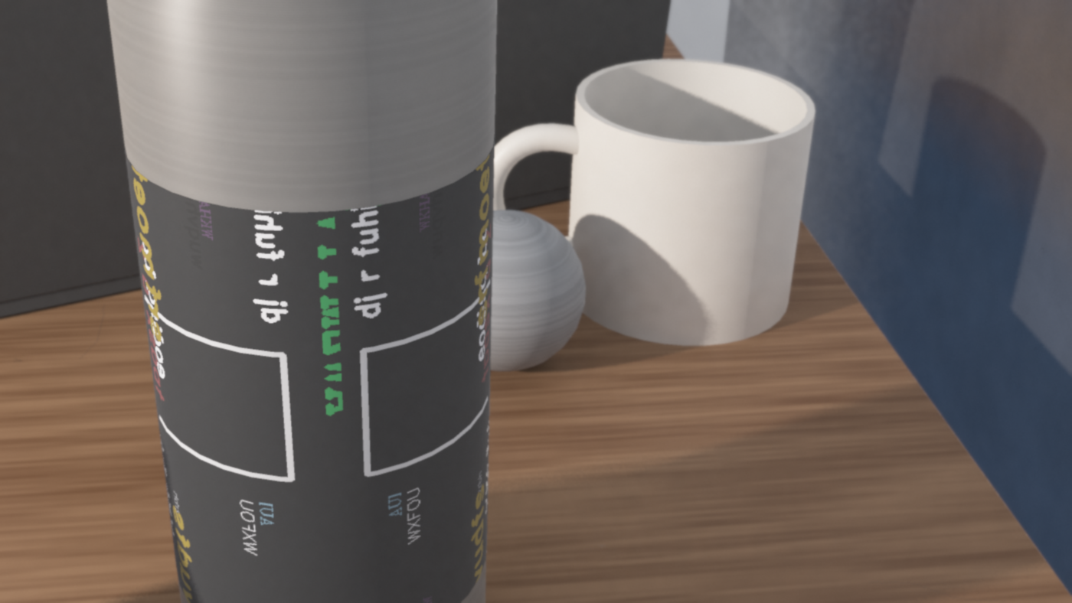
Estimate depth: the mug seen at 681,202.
0.481 m.
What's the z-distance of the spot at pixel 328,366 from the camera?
0.271 m.
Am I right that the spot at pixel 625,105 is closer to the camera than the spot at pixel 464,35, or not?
No.
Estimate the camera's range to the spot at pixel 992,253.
0.616 m.
